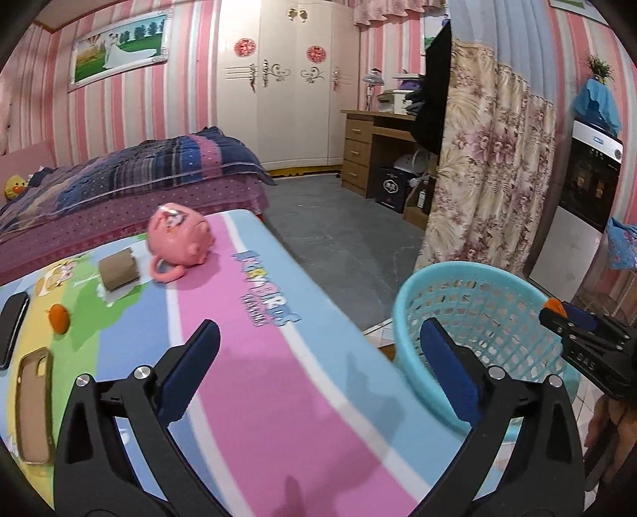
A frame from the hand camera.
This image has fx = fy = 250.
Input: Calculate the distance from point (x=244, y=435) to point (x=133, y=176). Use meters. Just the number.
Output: 1.059
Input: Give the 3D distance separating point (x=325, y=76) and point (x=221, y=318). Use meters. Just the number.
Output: 2.733
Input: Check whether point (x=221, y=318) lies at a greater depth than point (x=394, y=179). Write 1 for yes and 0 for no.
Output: 0
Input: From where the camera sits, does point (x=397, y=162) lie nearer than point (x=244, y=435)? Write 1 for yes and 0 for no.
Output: 0
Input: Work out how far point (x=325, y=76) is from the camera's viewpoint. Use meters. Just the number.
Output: 2.130
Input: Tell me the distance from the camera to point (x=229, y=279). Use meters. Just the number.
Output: 0.274
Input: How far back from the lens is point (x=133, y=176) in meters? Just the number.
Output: 0.772
